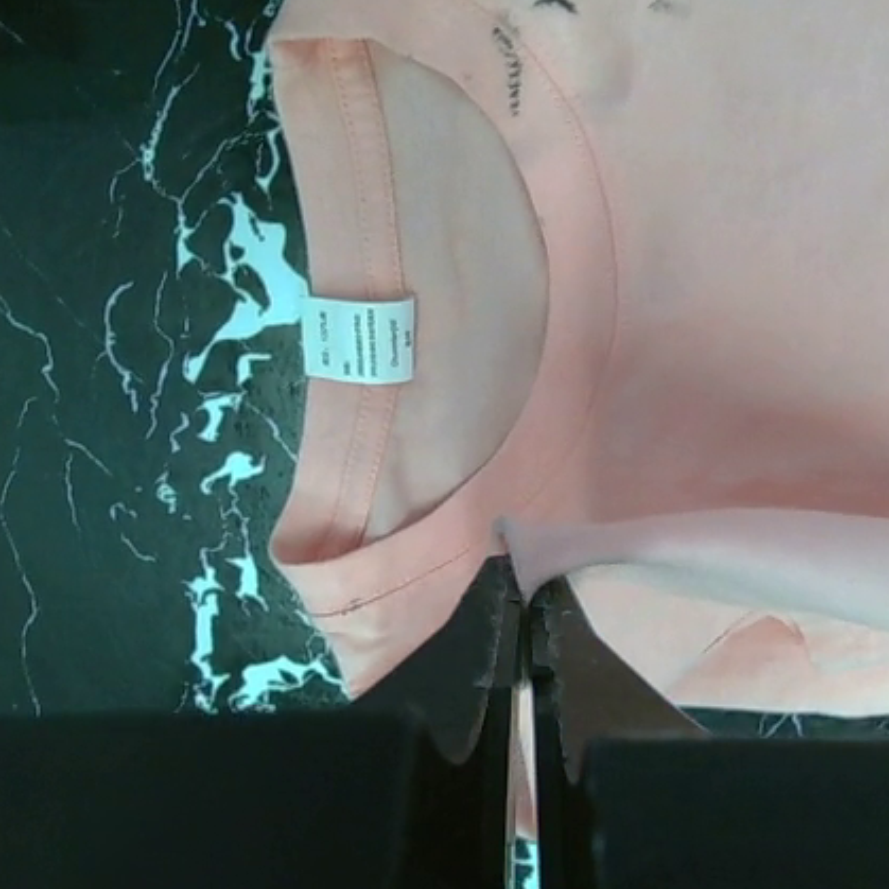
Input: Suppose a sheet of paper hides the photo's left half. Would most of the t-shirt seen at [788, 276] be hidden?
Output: no
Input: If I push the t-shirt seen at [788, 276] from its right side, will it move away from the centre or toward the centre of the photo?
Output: toward the centre
